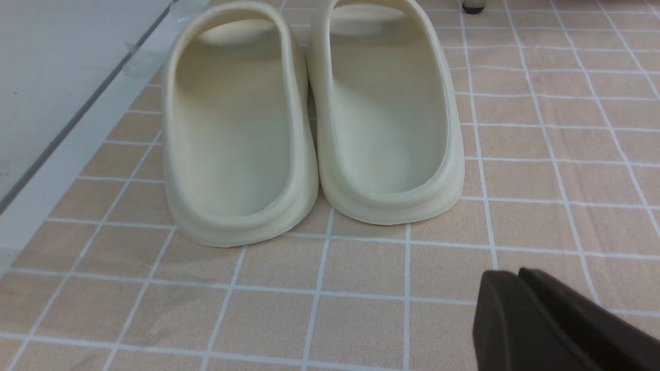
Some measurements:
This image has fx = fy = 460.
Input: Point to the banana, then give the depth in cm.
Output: I can't tell, because I don't see any banana.
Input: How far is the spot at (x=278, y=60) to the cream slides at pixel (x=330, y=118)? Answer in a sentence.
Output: The Euclidean distance from the spot at (x=278, y=60) to the cream slides at pixel (x=330, y=118) measures 8.5 cm.
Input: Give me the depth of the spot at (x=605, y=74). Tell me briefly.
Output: The depth of the spot at (x=605, y=74) is 39.1 cm.
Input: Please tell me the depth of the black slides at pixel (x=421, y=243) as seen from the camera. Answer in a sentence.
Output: I'd need a view that shows the black slides, and this one doesn't.
